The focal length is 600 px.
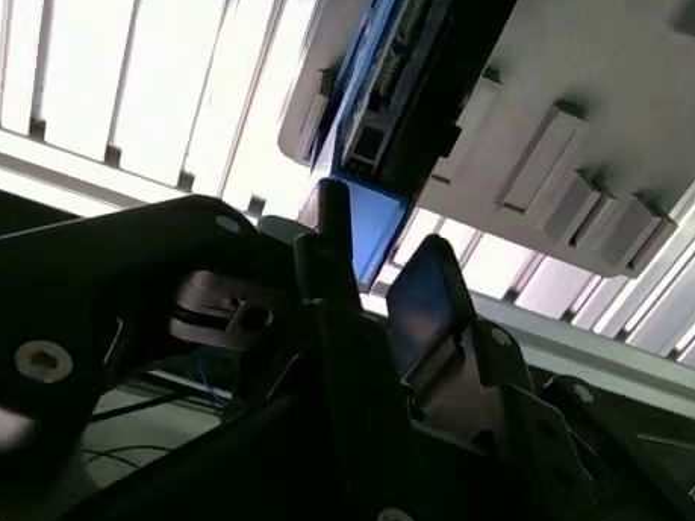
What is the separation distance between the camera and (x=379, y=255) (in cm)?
16.0

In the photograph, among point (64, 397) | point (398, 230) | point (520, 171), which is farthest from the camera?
point (520, 171)

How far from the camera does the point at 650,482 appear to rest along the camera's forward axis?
10.1cm

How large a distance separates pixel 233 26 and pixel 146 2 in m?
0.041

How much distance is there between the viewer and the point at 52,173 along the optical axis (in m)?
0.322

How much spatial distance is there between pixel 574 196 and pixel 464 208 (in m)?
0.055

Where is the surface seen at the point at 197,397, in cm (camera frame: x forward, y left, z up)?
(132.0, 33.5, -30.7)

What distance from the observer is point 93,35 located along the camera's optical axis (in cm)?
28.5

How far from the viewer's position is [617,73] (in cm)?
28.6

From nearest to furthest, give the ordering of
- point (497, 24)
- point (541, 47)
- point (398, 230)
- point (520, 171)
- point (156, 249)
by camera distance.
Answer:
point (156, 249) → point (497, 24) → point (398, 230) → point (541, 47) → point (520, 171)

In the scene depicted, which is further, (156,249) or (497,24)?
(497,24)

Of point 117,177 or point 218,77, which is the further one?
point 117,177

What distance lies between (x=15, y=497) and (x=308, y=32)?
258 millimetres

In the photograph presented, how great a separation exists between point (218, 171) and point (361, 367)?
0.833 ft

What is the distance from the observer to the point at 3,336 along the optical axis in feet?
0.220

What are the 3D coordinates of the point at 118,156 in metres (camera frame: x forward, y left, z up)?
(0.318, 0.122, 0.055)

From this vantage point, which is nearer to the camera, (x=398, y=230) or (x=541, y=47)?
(x=398, y=230)

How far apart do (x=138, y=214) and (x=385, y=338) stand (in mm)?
46

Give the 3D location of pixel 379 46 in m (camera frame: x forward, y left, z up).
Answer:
(0.151, -0.008, 0.053)

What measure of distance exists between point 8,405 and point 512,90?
0.272 metres

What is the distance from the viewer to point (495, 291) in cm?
35.7

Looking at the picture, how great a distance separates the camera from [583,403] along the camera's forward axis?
116mm

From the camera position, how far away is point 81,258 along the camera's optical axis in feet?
0.278
